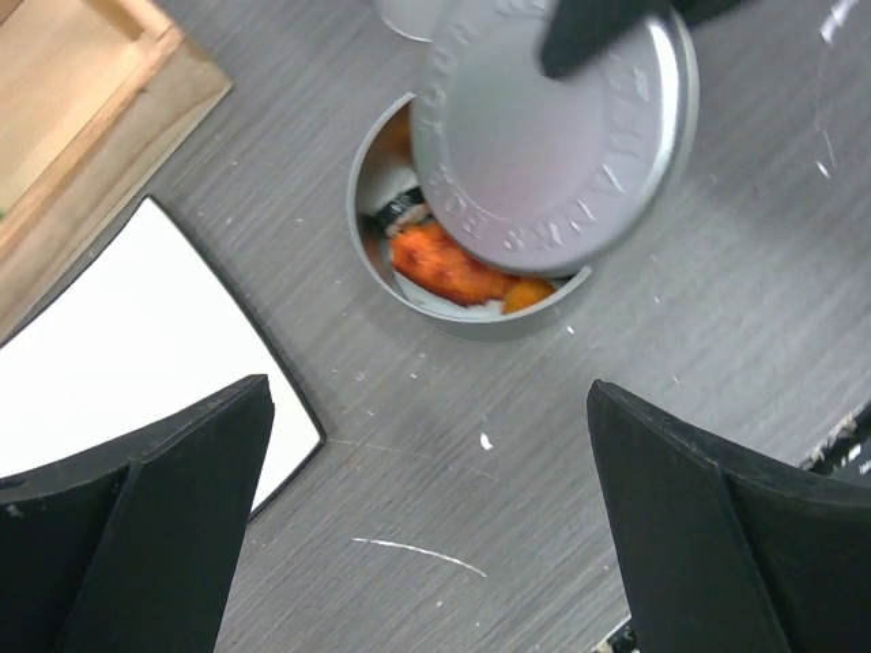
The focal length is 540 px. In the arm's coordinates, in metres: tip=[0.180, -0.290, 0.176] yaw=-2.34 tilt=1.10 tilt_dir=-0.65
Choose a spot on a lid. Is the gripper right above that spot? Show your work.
Lid: at (539, 169)
Going straight down, the gripper lands at: (495, 415)
Offset right in the picture: about 0.031 m
Offset up in the picture: about 0.097 m
Picture right, in the arm's axes = (cos(yaw), sin(yaw)) = (cos(-2.34), sin(-2.34)) = (-0.696, -0.718)
Picture up, in the arm's axes = (-sin(yaw), cos(yaw)) = (0.718, -0.696)
Move = offset right * picture right + offset up * picture up = 0.031 * (-0.696, -0.718) + 0.097 * (0.718, -0.696) = (0.048, -0.090) m
Goal = tip + move = (0.180, -0.290) + (0.048, -0.090) = (0.228, -0.380) m
Distance to move = sqrt(0.048^2 + (-0.090)^2) = 0.102 m
Lined up (within 0.02 m)? 0.102 >= 0.02, so no
